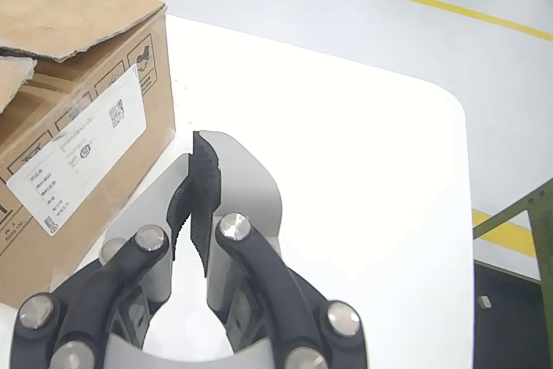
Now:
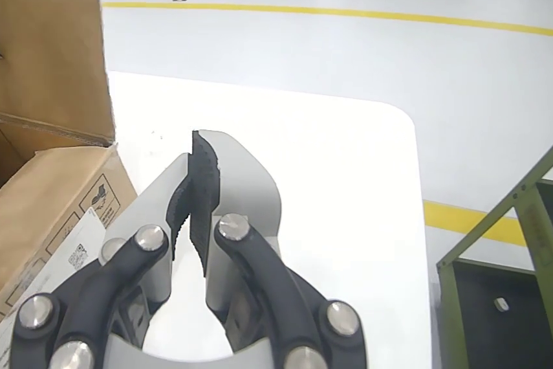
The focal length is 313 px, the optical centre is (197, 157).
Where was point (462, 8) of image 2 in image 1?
[485, 3]
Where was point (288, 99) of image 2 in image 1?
[330, 63]
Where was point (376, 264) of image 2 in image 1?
[421, 255]
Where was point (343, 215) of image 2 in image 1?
[387, 199]
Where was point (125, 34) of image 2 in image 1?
out of view
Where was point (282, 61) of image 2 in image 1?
[297, 29]
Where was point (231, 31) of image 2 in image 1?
out of view
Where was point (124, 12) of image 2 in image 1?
out of view
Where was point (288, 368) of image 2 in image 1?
on the gripper
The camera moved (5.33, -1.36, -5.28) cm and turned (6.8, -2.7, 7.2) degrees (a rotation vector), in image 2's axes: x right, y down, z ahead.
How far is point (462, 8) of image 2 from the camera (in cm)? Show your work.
Match in image 1: (485, 3)
Lens distortion: too large to triangulate
Depth ≈ 181.1 cm
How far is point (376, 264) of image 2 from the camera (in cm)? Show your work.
Match in image 1: (421, 255)
Lens distortion: too large to triangulate
Depth ≈ 31.9 cm
